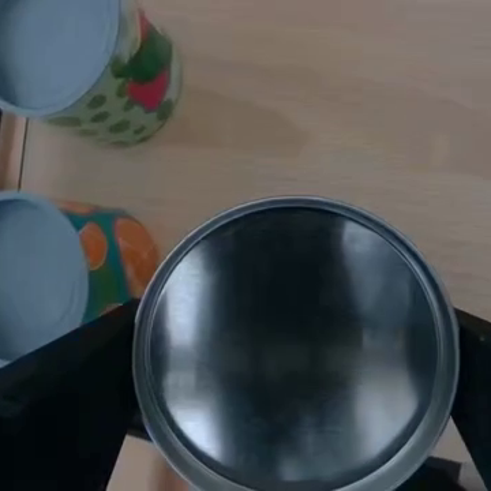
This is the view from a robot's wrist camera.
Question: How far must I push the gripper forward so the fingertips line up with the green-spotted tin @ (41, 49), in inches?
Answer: 3.0in

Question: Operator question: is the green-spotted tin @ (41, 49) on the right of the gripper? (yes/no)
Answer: no

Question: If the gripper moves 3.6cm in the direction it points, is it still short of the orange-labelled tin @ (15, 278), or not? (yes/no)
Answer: yes

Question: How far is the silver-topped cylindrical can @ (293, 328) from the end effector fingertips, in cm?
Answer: 2.1cm

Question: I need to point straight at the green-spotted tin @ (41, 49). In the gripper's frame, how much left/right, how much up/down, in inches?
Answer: left: 3.4in / up: 2.7in

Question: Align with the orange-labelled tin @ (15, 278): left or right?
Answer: left

